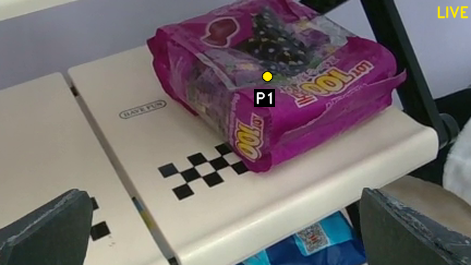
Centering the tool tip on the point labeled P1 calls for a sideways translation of three centimetres to the right.
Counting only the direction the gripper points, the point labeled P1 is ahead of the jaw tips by eighteen centimetres.
